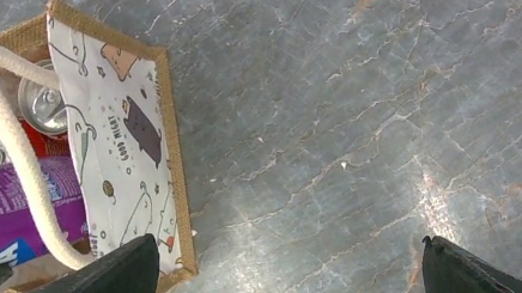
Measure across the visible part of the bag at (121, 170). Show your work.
Real size ≈ 24.9 cm
Edge pixels: (15, 26), (196, 271)
Apparent size = √((196 - 15)² + (271 - 26)²) = 305 px
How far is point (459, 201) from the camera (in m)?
0.404
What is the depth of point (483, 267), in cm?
11.4
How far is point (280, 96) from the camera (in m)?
0.422
